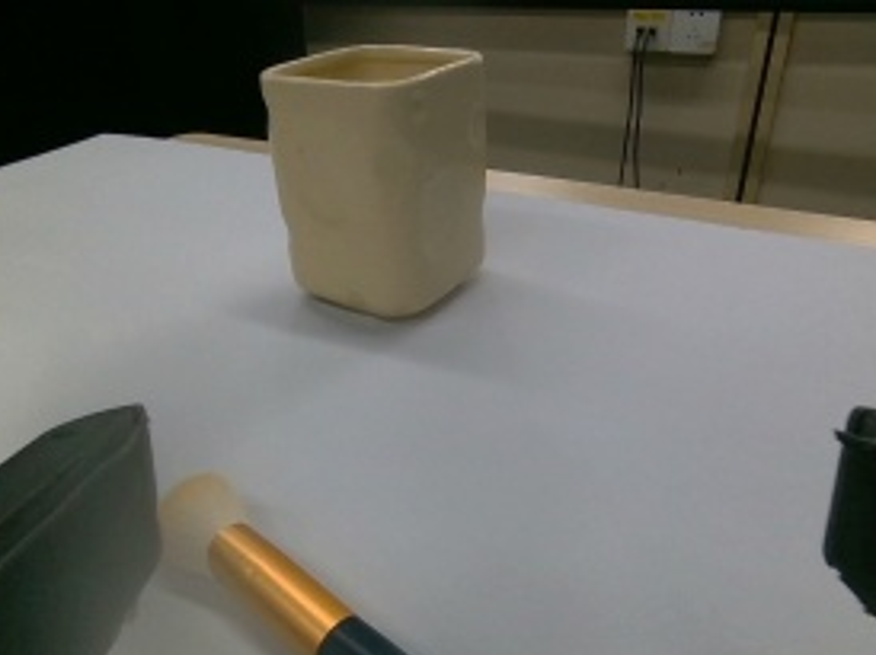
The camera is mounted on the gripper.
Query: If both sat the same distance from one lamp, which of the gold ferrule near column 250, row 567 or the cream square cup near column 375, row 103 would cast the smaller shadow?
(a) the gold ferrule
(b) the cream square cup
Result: a
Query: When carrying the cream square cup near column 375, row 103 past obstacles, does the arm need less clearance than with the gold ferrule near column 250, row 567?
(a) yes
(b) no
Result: b
